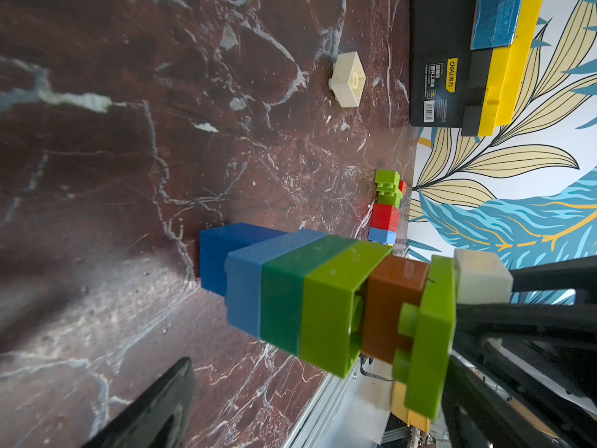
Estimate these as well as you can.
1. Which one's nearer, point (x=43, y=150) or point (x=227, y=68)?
point (x=43, y=150)
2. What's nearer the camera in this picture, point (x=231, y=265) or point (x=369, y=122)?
point (x=231, y=265)
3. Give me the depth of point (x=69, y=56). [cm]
9.6 centimetres
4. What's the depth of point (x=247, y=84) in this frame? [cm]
16.3 centimetres
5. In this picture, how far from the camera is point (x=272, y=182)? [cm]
19.7 centimetres
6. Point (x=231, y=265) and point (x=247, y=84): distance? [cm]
11.2 centimetres
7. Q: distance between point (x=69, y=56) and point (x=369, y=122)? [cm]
31.6 centimetres
